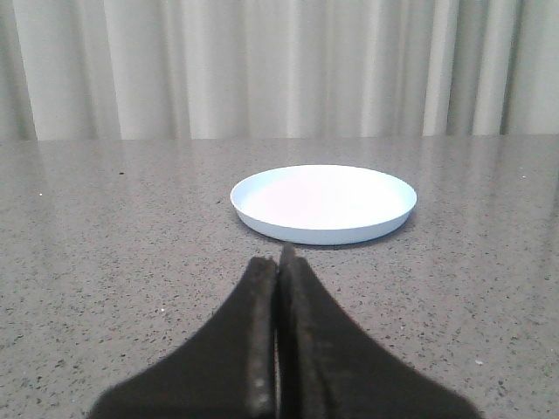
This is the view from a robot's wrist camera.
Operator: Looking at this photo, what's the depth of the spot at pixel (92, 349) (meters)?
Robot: 0.249 meters
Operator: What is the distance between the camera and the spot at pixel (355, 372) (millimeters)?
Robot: 67 millimeters
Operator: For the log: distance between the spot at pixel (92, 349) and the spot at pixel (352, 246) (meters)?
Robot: 0.210 meters
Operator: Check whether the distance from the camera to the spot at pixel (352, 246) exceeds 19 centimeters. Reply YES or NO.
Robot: YES
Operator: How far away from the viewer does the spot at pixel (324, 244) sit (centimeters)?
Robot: 36.3 centimeters
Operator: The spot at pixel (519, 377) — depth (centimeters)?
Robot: 22.3 centimeters
